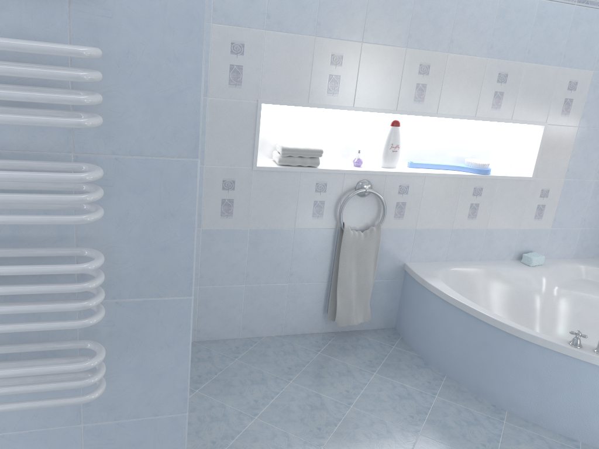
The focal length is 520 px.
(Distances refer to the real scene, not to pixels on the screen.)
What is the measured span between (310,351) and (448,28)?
1.90 meters

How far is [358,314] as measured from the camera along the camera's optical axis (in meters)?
3.07

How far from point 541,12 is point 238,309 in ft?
7.74

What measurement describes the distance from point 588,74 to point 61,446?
10.8ft

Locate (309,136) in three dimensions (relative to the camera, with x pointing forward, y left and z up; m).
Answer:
(2.90, -0.05, 0.49)

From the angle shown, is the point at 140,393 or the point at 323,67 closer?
the point at 140,393

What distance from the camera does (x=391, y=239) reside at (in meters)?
3.06

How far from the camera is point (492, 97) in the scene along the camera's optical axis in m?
2.95

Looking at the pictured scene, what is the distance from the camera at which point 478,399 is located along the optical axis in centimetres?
265

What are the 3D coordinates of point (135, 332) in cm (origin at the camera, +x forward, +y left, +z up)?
(122, 39, -25)

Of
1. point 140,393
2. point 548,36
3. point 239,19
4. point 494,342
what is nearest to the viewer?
point 140,393

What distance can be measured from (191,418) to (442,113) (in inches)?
80.3

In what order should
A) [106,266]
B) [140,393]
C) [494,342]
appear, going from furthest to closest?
[494,342] → [140,393] → [106,266]

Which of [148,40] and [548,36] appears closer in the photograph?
[148,40]

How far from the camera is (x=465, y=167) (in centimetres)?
313

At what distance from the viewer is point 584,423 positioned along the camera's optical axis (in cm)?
240

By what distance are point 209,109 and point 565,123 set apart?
216cm

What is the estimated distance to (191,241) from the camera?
1186mm

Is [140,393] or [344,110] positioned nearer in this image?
[140,393]

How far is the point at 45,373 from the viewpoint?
41.0 inches

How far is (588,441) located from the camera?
7.89 ft

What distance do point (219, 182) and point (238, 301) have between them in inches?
27.6

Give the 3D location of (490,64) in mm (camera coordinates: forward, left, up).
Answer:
(2879, -1060, 891)
